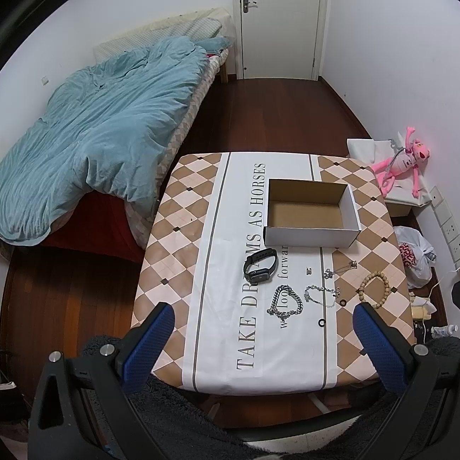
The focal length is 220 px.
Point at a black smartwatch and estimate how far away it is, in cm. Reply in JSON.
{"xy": [255, 277], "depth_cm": 38.6}
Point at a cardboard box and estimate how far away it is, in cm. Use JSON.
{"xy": [304, 213], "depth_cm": 47.9}
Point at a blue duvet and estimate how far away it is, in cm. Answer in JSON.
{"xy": [102, 134], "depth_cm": 40.5}
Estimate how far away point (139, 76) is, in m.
0.833
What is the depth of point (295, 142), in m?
1.330
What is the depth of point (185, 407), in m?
0.265
